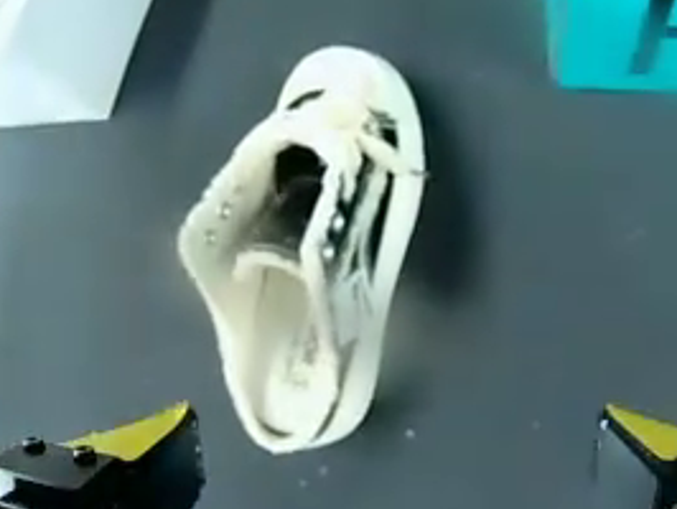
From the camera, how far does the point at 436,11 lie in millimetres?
377

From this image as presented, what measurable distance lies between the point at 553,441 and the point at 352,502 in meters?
0.14

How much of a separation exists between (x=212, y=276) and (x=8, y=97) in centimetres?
33.4

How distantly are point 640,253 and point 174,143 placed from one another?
0.36m

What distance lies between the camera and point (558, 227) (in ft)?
1.05

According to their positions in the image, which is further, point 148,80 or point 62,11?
point 148,80

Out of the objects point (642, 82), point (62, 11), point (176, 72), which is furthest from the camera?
point (176, 72)

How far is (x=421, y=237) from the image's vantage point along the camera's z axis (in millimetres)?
348

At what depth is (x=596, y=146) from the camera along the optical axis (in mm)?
319

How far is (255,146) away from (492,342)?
18.4 centimetres

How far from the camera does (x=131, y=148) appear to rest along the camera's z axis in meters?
0.45

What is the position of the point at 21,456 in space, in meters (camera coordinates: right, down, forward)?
(-0.054, 0.034, 0.075)

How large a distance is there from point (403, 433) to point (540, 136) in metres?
0.21

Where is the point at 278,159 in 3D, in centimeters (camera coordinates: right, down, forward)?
(-3.6, -5.6, 31.6)

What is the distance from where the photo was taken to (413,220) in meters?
0.34

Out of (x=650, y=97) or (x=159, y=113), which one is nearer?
(x=650, y=97)

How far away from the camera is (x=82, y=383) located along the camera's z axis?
424mm

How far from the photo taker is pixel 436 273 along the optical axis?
0.34 m

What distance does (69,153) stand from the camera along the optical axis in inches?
18.92

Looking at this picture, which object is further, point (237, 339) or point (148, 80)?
point (148, 80)

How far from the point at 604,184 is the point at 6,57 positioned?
0.45 metres

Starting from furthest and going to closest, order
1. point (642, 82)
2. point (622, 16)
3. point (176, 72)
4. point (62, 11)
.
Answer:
point (176, 72) → point (62, 11) → point (642, 82) → point (622, 16)

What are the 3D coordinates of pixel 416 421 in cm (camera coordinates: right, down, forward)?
(4.7, 10.5, 32.7)
